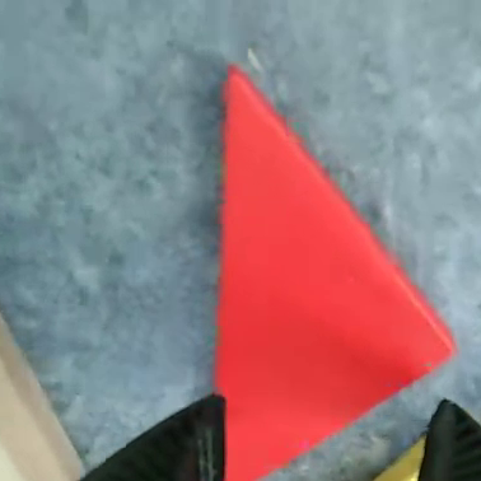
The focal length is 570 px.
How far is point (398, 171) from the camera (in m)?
0.110
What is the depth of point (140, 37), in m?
0.101
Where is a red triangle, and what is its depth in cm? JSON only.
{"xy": [326, 325], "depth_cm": 11.8}
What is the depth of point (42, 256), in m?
0.119
